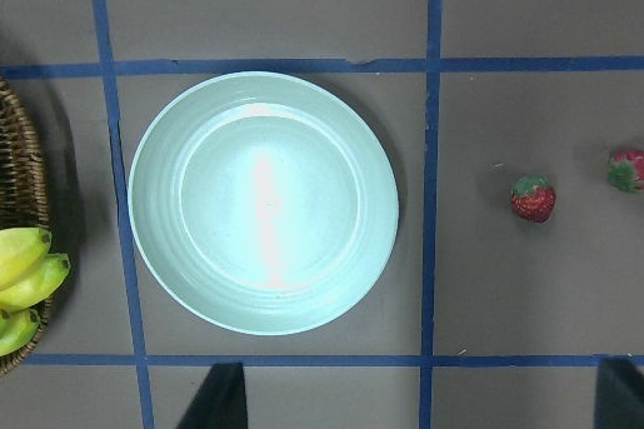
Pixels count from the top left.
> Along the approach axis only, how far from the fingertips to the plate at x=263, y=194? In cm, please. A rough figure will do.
29 centimetres forward.
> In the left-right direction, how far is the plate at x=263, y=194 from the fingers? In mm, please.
Maybe 105 millimetres left.
